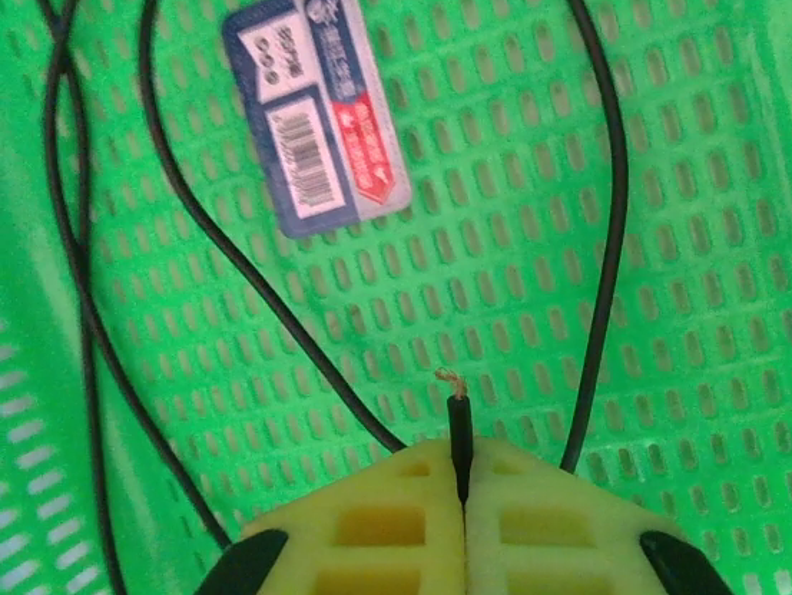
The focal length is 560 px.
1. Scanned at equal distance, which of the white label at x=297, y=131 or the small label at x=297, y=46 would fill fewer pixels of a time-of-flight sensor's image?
the white label
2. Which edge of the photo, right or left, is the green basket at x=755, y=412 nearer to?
right
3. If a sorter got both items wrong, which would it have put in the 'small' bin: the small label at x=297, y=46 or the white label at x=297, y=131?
the small label
